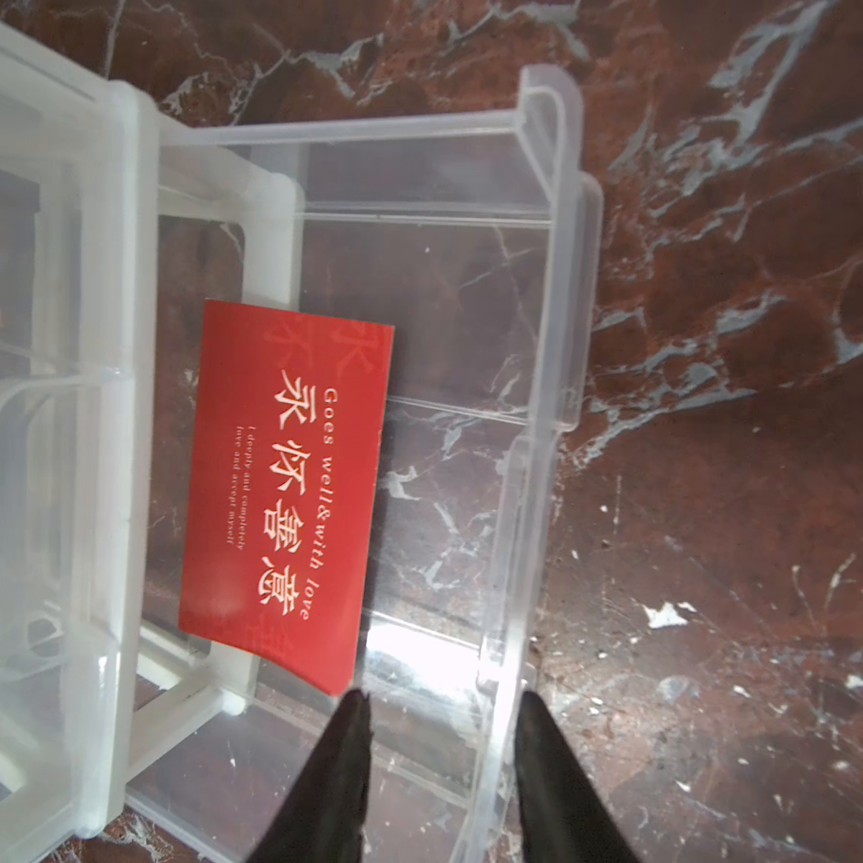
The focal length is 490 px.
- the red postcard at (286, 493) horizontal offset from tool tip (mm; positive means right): -65
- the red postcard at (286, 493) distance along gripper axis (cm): 11.0
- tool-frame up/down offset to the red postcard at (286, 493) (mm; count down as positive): 25
